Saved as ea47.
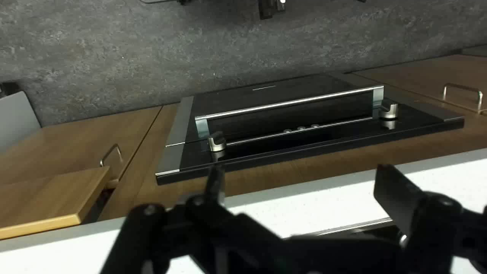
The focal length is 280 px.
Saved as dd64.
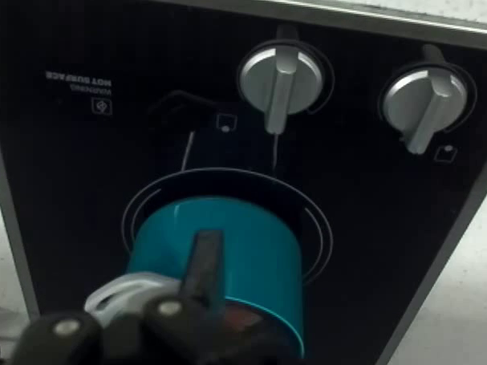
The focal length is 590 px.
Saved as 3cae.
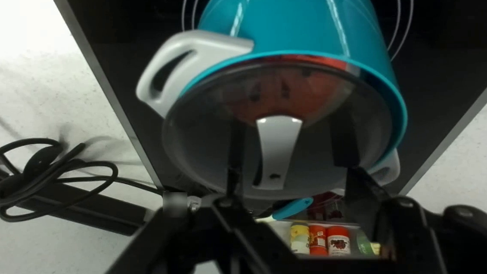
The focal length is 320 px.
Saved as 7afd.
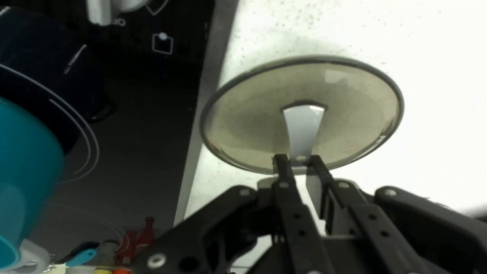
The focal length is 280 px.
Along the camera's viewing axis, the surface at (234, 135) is 16.9 centimeters out.
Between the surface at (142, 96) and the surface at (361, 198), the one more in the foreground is the surface at (361, 198).
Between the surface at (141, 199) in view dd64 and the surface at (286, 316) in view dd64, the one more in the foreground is the surface at (286, 316) in view dd64.
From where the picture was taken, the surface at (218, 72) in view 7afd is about 17.1 centimeters away.
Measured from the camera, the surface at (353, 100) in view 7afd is 15.0 centimeters away.
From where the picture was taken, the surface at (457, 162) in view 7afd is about 24.9 centimeters away.
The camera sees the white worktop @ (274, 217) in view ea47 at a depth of 40.1 centimeters.
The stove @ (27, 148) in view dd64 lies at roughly 35.7 centimeters from the camera.
